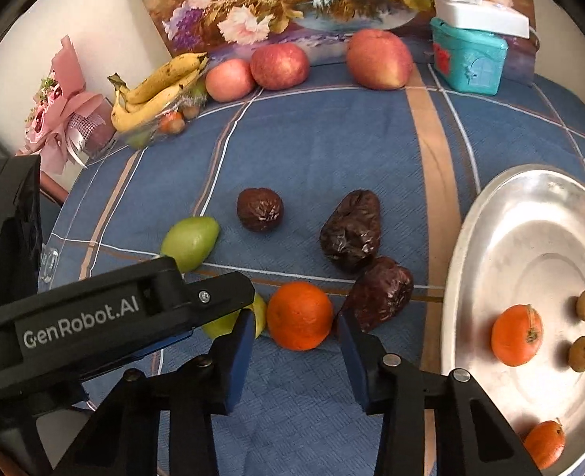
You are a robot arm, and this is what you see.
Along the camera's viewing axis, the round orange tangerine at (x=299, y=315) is twelve centimetres out.
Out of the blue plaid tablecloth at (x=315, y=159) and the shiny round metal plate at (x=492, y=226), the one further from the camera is the blue plaid tablecloth.
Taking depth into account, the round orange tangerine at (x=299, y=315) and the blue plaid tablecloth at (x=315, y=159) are thirteen centimetres apart.
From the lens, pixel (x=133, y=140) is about thirty-two centimetres away.
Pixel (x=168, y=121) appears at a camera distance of twenty-nine centimetres.
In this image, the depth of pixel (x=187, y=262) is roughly seventeen centimetres.
